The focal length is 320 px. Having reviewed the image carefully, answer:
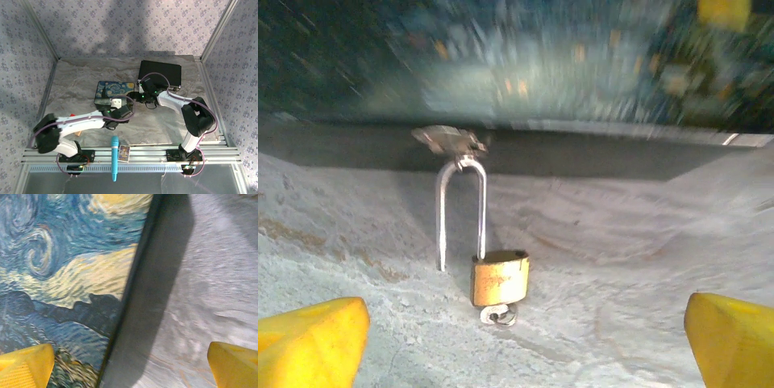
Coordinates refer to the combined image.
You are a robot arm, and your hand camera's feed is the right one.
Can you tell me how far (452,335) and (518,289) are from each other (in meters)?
0.05

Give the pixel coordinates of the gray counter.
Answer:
(644, 242)

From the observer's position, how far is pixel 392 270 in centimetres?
18.2

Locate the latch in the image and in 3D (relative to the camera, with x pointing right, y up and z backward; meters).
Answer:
[451,139], at (-0.025, 0.020, -0.113)

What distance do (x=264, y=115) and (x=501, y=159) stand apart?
11.3cm

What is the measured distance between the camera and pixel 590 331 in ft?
0.57

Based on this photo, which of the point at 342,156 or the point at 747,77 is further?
the point at 342,156

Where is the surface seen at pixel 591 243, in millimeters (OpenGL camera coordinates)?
(41, -28, -183)

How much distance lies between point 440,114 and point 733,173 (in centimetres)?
17.4

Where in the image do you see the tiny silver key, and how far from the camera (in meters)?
(497,315), 0.177 meters

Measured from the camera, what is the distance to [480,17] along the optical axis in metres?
0.11

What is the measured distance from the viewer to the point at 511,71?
108 mm

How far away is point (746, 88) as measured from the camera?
4.13 inches

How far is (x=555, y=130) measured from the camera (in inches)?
4.13

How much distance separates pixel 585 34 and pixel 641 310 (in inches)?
5.72

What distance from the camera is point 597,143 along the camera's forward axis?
19.1 cm

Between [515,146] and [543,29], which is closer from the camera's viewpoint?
[543,29]

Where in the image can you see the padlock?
(497,277)

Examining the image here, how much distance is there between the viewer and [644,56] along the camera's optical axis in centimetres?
10.7

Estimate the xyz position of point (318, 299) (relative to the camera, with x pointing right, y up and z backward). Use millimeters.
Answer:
(-116, -60, -180)

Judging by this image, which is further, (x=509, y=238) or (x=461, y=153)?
(x=509, y=238)
